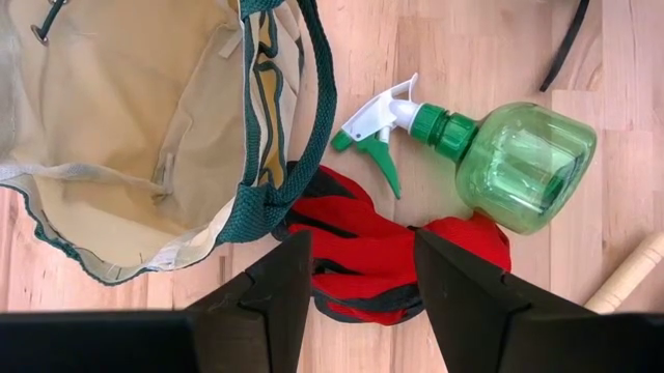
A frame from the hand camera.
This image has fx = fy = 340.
In camera coordinates, the red gloves at (363, 249) has a depth of 23.0 centimetres.
The green spray bottle at (508, 155) has a depth from the camera of 22.6 centimetres.
The range from the camera to pixel (217, 269) is 28.1 centimetres.
Of pixel (627, 143) and pixel (131, 188), the one in front from the camera's view is pixel (131, 188).
Between pixel (432, 131) and pixel (540, 61), the greater distance from the camera belongs to pixel (540, 61).
The green spray bottle at (508, 155) and the red gloves at (363, 249) are 11.7 centimetres apart.
